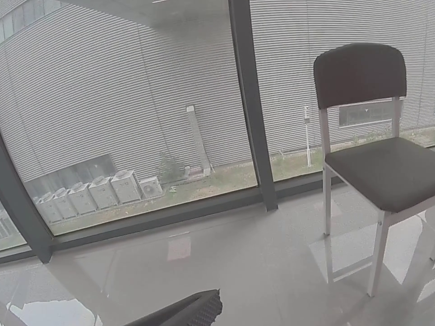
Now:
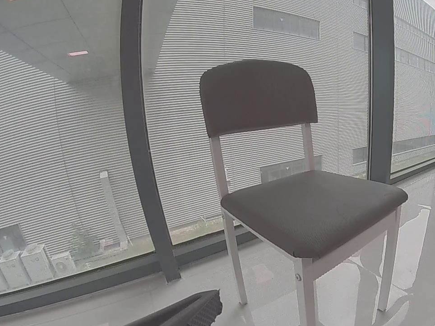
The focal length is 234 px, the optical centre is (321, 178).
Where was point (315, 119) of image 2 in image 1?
[404, 91]
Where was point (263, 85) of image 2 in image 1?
[363, 66]
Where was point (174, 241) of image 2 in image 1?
[275, 178]
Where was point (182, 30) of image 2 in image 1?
[284, 1]
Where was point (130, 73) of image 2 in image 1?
[245, 47]
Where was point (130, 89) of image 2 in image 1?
[246, 60]
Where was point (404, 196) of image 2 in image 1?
out of view
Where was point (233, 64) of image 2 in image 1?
[340, 49]
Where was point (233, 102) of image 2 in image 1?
[339, 82]
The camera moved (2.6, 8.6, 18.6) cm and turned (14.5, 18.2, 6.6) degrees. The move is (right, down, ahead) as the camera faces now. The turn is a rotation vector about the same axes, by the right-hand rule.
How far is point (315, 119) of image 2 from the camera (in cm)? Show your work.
Same point in image 1: (404, 91)
Lens distortion: too large to triangulate
Estimated depth: about 81.0 cm
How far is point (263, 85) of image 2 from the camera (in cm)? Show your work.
Same point in image 1: (363, 66)
Lens distortion: too large to triangulate
Estimated depth: about 63.8 cm
